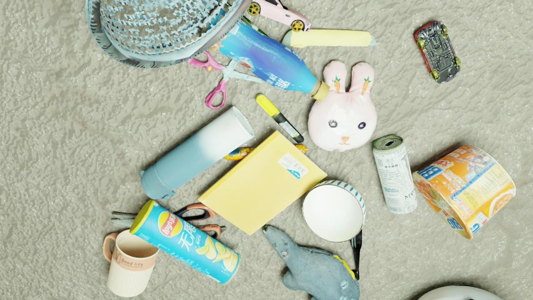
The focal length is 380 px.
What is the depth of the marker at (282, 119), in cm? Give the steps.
Opposite edges: (257, 94), (301, 142)
Physical size across the line of sight: about 11.7 cm
Apparent size = sqrt((301 - 257)^2 + (142 - 94)^2) = 65 px
Depth = focal length * physical size / apparent size = 380 * 11.7 / 65 = 68.4 cm
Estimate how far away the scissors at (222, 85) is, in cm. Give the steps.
Opposite edges: (208, 107), (258, 77)
Physical size across the line of sight: about 9.9 cm
Apparent size = sqrt((258 - 208)^2 + (107 - 77)^2) = 58 px
Depth = focal length * physical size / apparent size = 380 * 9.9 / 58 = 64.9 cm
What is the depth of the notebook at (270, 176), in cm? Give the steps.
Opposite edges: (224, 219), (301, 152)
Physical size across the line of sight: about 19.3 cm
Apparent size = sqrt((301 - 224)^2 + (219 - 152)^2) = 102 px
Depth = focal length * physical size / apparent size = 380 * 19.3 / 102 = 71.9 cm
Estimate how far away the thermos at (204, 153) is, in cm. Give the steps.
Opposite edges: (144, 192), (247, 118)
Physical size across the line of sight: about 22.4 cm
Apparent size = sqrt((247 - 144)^2 + (192 - 118)^2) = 127 px
Depth = focal length * physical size / apparent size = 380 * 22.4 / 127 = 67.0 cm
